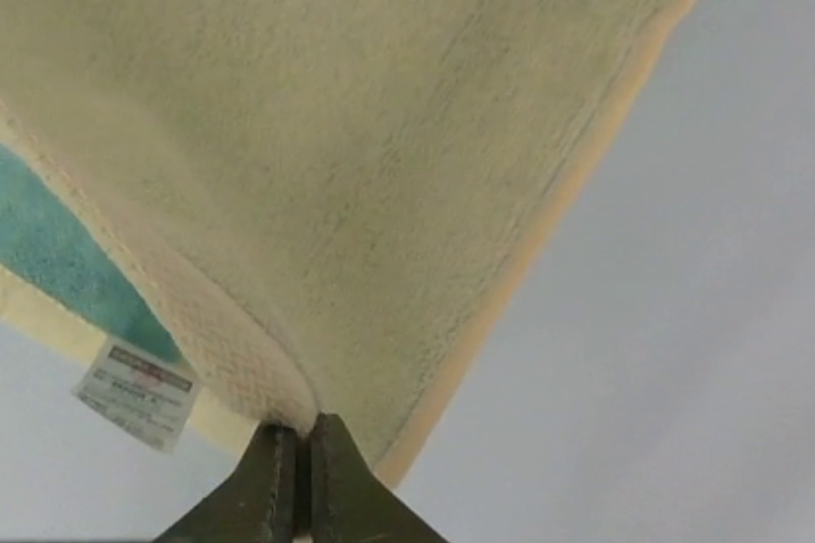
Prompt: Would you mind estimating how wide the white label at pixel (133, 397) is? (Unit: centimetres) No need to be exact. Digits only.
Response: 3

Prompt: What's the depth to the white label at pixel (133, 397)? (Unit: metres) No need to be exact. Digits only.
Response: 0.22

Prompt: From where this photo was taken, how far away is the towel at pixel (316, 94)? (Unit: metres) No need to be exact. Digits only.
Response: 0.20

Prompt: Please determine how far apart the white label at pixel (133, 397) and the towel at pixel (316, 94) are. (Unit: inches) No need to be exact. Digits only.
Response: 4

